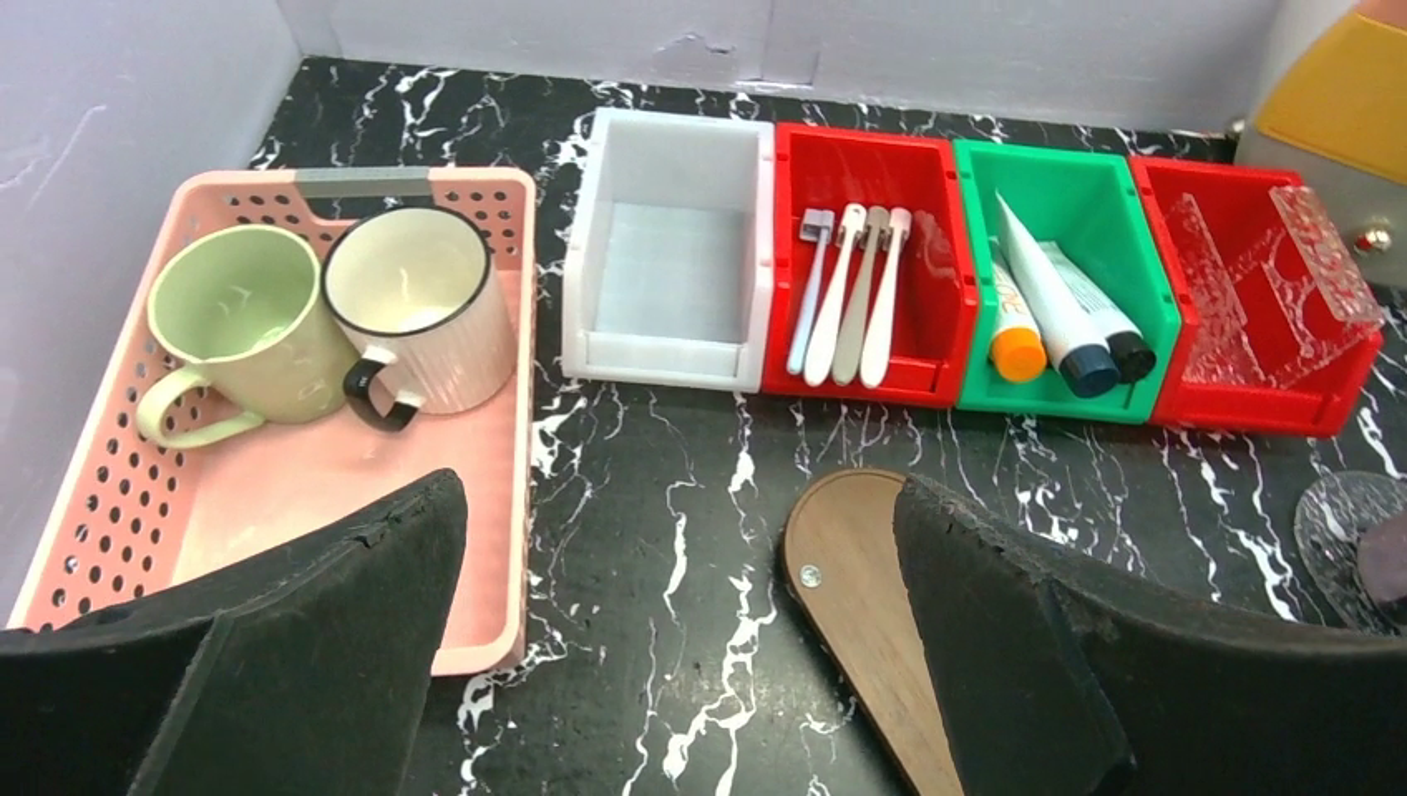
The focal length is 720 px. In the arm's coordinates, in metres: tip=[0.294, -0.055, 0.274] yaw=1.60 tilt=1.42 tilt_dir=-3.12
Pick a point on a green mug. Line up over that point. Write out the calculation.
Green mug: at (241, 322)
Where the gripper would land: (653, 696)
Gap right in the picture ~ -0.247 m
Gap up in the picture ~ 0.195 m
Picture right, in the arm's axes = (cos(yaw), sin(yaw)) = (cos(1.60), sin(1.60)) = (-0.029, 1.000)
Picture up, in the arm's axes = (-sin(yaw), cos(yaw)) = (-1.000, -0.029)
Move = gap right * picture right + gap up * picture up = -0.247 * (-0.029, 1.000) + 0.195 * (-1.000, -0.029) = (-0.188, -0.253) m
Goal = tip + move = (0.294, -0.055) + (-0.188, -0.253) = (0.106, -0.308) m
Distance to move = sqrt((-0.188)**2 + (-0.253)**2) = 0.315 m
Already lined up (within 0.02 m)? 0.315 >= 0.02, so no
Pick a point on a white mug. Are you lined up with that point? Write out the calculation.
White mug: at (412, 294)
Where the gripper would land: (653, 696)
Gap right in the picture ~ -0.145 m
Gap up in the picture ~ 0.206 m
Picture right, in the arm's axes = (cos(yaw), sin(yaw)) = (cos(1.60), sin(1.60)) = (-0.029, 1.000)
Picture up, in the arm's axes = (-sin(yaw), cos(yaw)) = (-1.000, -0.029)
Move = gap right * picture right + gap up * picture up = -0.145 * (-0.029, 1.000) + 0.206 * (-1.000, -0.029) = (-0.202, -0.151) m
Goal = tip + move = (0.294, -0.055) + (-0.202, -0.151) = (0.092, -0.206) m
Distance to move = sqrt((-0.202)**2 + (-0.151)**2) = 0.252 m
Lined up (within 0.02 m)? 0.252 >= 0.02, so no
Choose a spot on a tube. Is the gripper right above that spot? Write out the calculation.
Tube: at (1077, 347)
Where the gripper would land: (653, 696)
Gap right in the picture ~ 0.237 m
Gap up in the picture ~ 0.177 m
Picture right, in the arm's axes = (cos(yaw), sin(yaw)) = (cos(1.60), sin(1.60)) = (-0.029, 1.000)
Picture up, in the arm's axes = (-sin(yaw), cos(yaw)) = (-1.000, -0.029)
Move = gap right * picture right + gap up * picture up = 0.237 * (-0.029, 1.000) + 0.177 * (-1.000, -0.029) = (-0.184, 0.232) m
Goal = tip + move = (0.294, -0.055) + (-0.184, 0.232) = (0.110, 0.177) m
Distance to move = sqrt((-0.184)**2 + 0.232**2) = 0.296 m
Lined up (within 0.02 m)? 0.296 >= 0.02, so no
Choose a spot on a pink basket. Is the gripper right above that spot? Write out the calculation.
Pink basket: at (163, 513)
Where the gripper would land: (653, 696)
Gap right in the picture ~ -0.267 m
Gap up in the picture ~ 0.086 m
Picture right, in the arm's axes = (cos(yaw), sin(yaw)) = (cos(1.60), sin(1.60)) = (-0.029, 1.000)
Picture up, in the arm's axes = (-sin(yaw), cos(yaw)) = (-1.000, -0.029)
Move = gap right * picture right + gap up * picture up = -0.267 * (-0.029, 1.000) + 0.086 * (-1.000, -0.029) = (-0.078, -0.269) m
Goal = tip + move = (0.294, -0.055) + (-0.078, -0.269) = (0.216, -0.324) m
Distance to move = sqrt((-0.078)**2 + (-0.269)**2) = 0.280 m
Lined up (within 0.02 m)? 0.280 >= 0.02, so no
